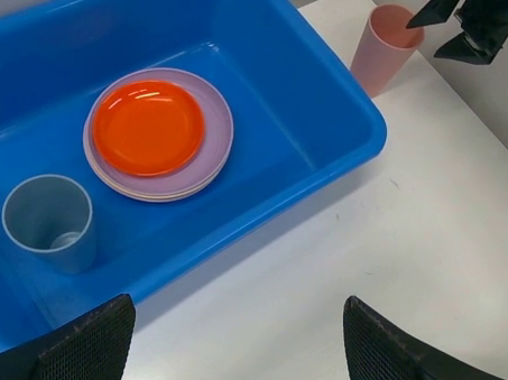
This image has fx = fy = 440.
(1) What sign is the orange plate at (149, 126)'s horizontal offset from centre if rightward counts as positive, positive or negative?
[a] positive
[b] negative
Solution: [b] negative
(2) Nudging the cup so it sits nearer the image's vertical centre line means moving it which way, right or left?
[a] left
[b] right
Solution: [a] left
